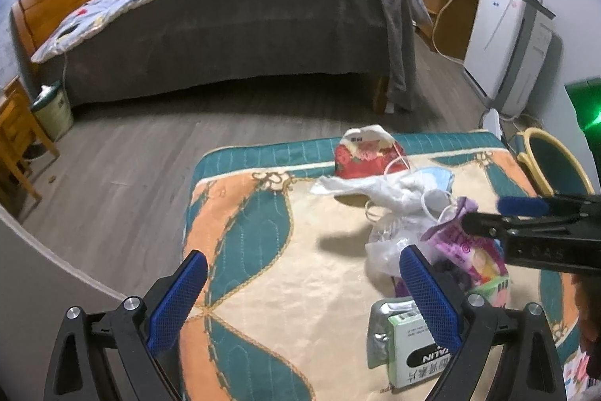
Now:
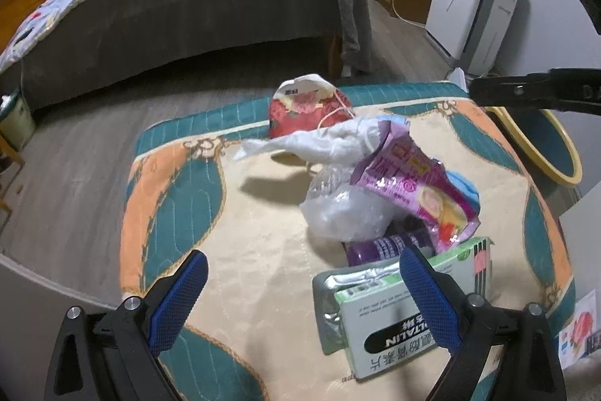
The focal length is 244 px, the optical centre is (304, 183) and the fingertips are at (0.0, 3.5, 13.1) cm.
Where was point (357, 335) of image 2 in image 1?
[402, 352]
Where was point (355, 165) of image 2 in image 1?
[412, 214]
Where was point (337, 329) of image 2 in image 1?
[384, 347]
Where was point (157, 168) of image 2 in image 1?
[226, 195]
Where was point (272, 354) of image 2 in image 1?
[324, 368]
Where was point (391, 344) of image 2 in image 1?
[426, 361]
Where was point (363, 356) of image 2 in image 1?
[404, 370]
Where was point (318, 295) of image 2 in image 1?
[373, 318]
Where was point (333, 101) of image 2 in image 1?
[391, 152]
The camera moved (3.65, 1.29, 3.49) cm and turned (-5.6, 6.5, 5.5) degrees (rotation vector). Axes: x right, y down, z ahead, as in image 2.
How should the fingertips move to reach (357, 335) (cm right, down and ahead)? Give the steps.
In image 1: (402, 352)
Lens distortion: too large to triangulate
Depth ≈ 12.7 cm
Right of the camera ≈ 3.2 cm
Down from the camera ≈ 9.4 cm
Offset = (right, down, depth) − fingertips = (3.2, 9.4, 12.7) − (0.0, 3.5, 13.1) = (3.2, 5.9, -0.4) cm
If I closed now, would that point be between the fingertips? no
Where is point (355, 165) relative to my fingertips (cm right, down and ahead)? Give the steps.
In image 1: (412, 214)
Lens distortion: too large to triangulate
Depth ≈ 19.7 cm
Right of the camera = (x − centre x) × depth / focal length = (355 − 304) × 19.7 / 244 = 4.1 cm
Down from the camera = (y − centre y) × depth / focal length = (165 − 183) × 19.7 / 244 = -1.5 cm
Offset = (right, down, depth) − fingertips = (4.1, -1.5, 19.7) − (0.0, 3.5, 13.1) = (4.1, -5.0, 6.6) cm
If I closed now, would that point be between the fingertips? no
